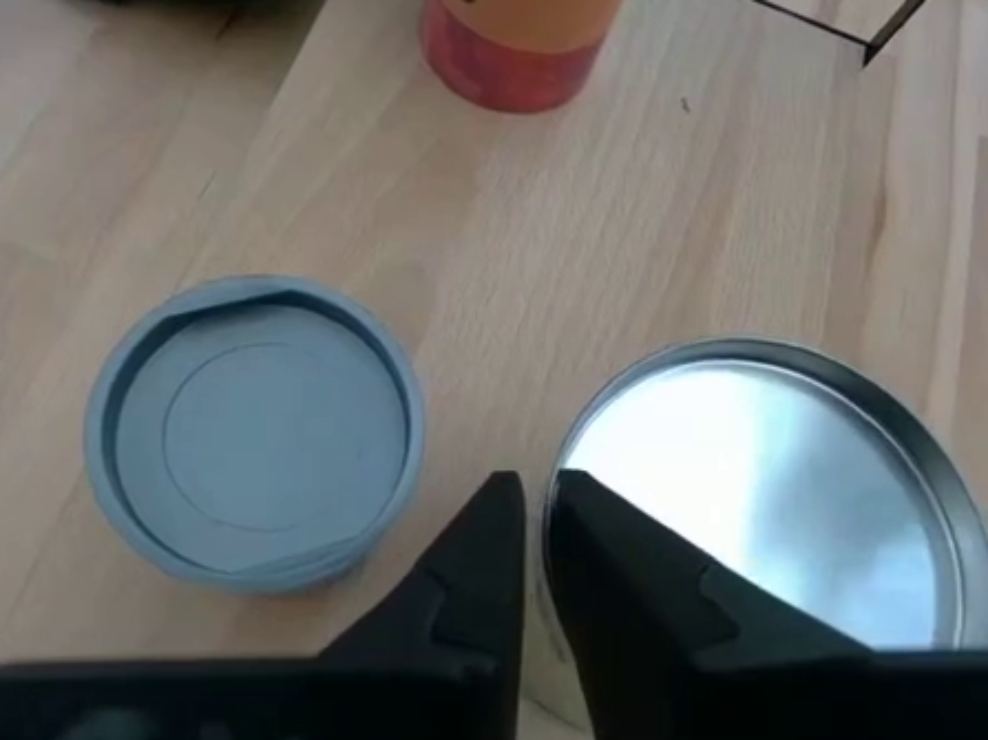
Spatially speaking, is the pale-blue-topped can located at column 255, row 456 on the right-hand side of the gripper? Nope
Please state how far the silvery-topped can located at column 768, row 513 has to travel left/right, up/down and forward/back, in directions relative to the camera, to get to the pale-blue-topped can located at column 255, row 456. Left 9.1 centimetres, up 0.6 centimetres, forward 3.2 centimetres
